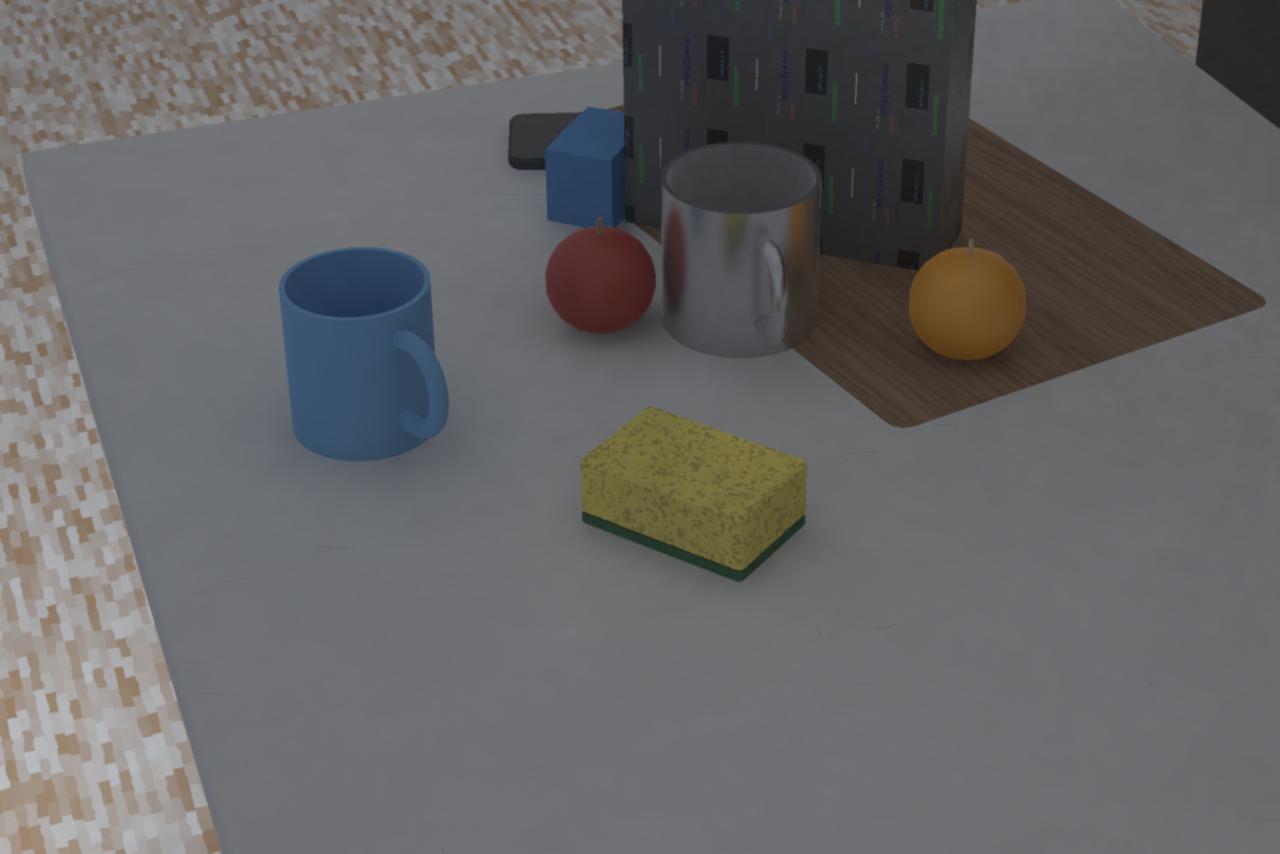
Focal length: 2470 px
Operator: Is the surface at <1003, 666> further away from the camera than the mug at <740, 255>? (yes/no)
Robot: no
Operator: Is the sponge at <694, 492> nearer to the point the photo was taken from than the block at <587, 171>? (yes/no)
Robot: yes
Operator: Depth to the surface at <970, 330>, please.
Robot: approx. 4.4 ft
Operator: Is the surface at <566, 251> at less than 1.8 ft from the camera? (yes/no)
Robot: no
